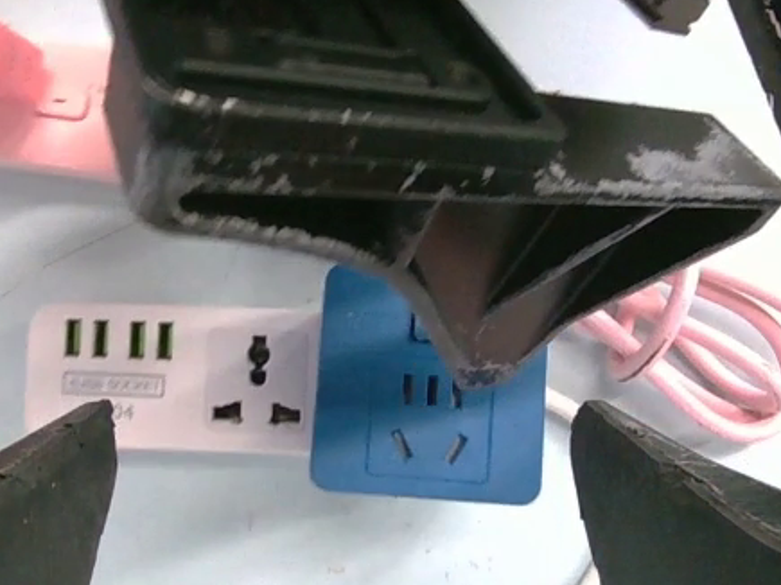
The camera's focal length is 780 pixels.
Project the centers of the white plastic power strip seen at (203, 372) and the blue plastic cube socket onto the image's horizontal axis. Which end of the resulting interval, right or left, comes from the white plastic power strip?
Left
To shrink the gap between the blue plastic cube socket and the white plastic power strip, which way in the picture should the blue plastic cube socket be slid, right or left?
Left
